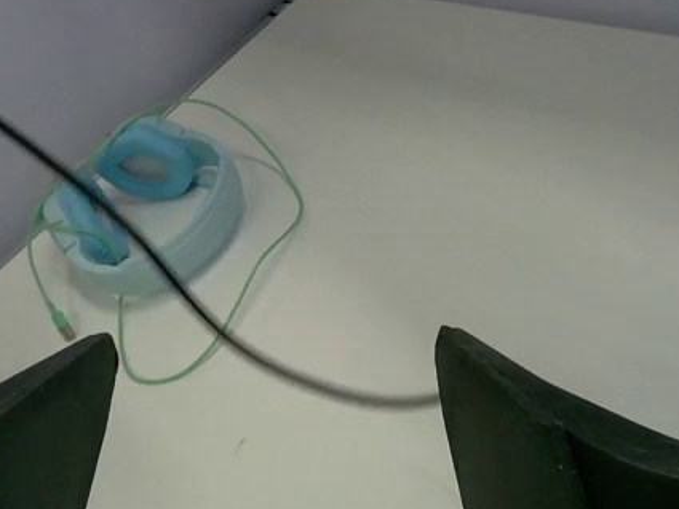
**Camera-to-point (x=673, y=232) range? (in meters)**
0.449 meters

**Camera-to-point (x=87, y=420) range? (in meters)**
0.124 meters

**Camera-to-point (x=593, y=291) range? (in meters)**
0.442 meters

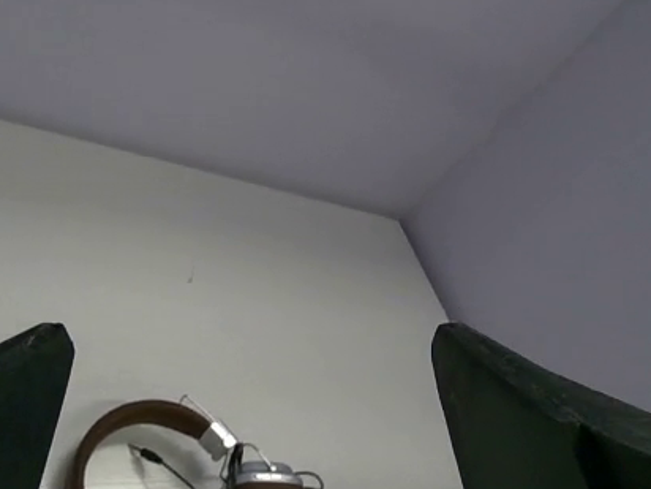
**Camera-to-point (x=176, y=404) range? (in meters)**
0.516 meters

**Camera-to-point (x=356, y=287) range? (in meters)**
0.843 meters

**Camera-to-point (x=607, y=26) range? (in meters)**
0.864 meters

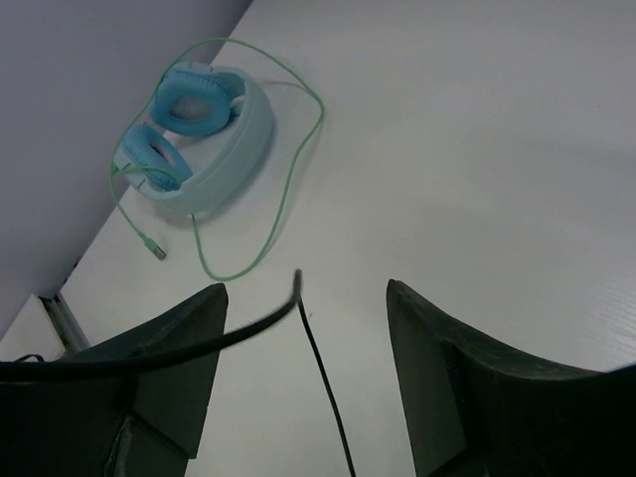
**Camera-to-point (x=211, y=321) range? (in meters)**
0.128 meters

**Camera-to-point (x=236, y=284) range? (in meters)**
0.390 meters

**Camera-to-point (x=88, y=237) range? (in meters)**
0.650 meters

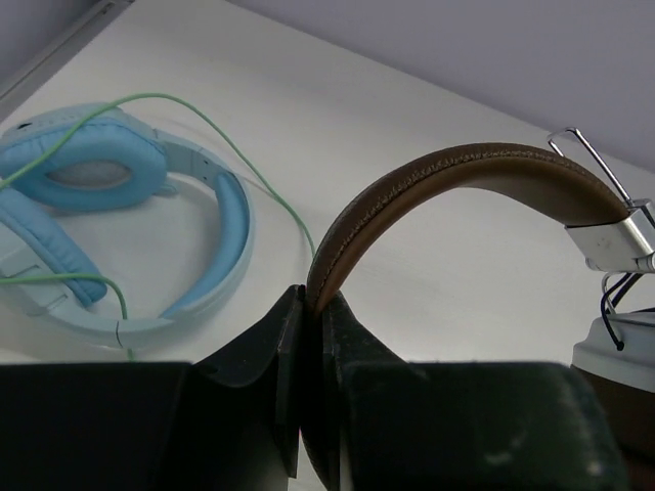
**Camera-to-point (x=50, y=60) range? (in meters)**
0.446 meters

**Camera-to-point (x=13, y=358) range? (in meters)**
0.287 meters

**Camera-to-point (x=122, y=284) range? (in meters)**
0.332 meters

